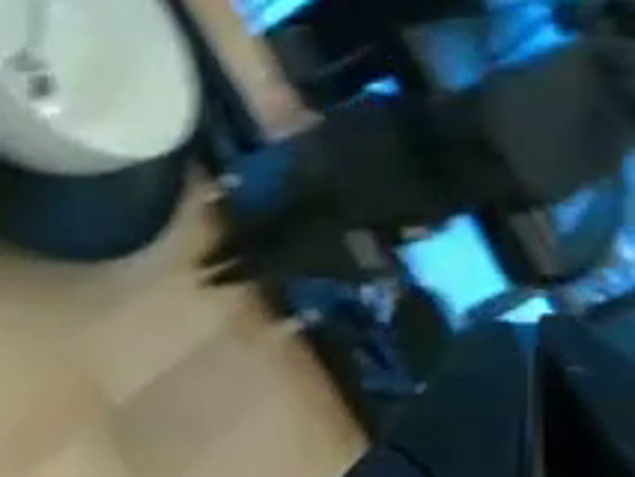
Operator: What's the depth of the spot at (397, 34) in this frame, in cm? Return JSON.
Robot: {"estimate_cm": 101.1}
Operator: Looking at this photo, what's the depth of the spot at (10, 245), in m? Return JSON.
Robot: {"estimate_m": 0.486}
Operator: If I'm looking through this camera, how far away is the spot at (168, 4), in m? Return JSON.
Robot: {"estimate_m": 0.715}
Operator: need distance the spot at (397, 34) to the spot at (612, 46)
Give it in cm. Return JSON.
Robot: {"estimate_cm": 63.1}
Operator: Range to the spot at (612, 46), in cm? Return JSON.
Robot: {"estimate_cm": 39.6}
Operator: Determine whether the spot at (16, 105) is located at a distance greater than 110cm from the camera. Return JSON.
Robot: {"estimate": false}
